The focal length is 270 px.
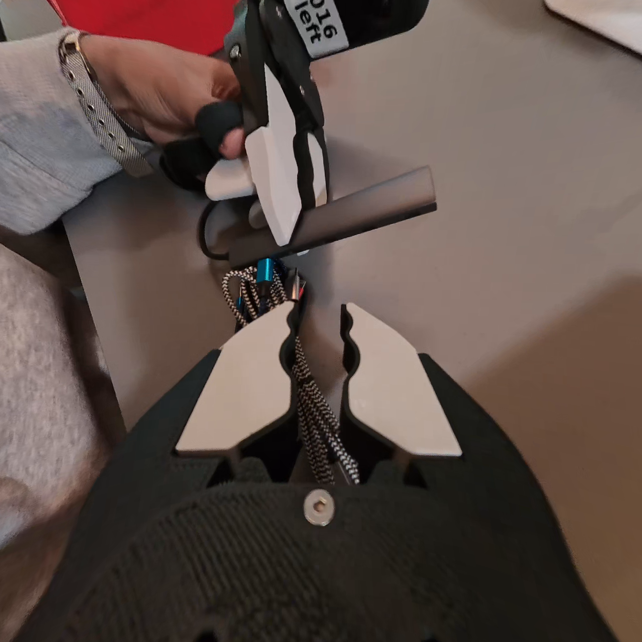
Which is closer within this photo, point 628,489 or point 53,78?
point 628,489

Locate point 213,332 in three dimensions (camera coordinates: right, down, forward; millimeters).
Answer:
(-75, 8, 189)

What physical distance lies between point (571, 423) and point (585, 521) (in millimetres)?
46

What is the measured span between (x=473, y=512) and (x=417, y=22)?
0.24 m

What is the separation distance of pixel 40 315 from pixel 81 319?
37 millimetres

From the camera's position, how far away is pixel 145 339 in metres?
0.19

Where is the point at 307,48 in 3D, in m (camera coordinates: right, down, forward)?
(-0.009, -0.190, 0.188)

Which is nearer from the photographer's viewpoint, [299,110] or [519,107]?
[299,110]

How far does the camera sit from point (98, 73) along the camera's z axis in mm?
172

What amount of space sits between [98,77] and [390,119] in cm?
21.3

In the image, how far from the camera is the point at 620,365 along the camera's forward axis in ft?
0.49

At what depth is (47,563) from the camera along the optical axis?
0.17 metres

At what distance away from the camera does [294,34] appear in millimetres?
178

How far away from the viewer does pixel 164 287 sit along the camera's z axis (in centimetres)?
20.6

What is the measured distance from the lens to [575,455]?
140mm

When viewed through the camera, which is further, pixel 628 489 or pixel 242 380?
pixel 628 489

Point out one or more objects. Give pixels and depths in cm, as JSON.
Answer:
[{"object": "grey watch strap", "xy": [100, 107], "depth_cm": 18.2}, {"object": "blue connector", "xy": [265, 274], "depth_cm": 15.5}, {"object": "pale table", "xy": [486, 174], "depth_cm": 20.3}, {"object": "hub", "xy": [364, 212], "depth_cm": 13.3}]

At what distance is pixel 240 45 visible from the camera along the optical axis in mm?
131
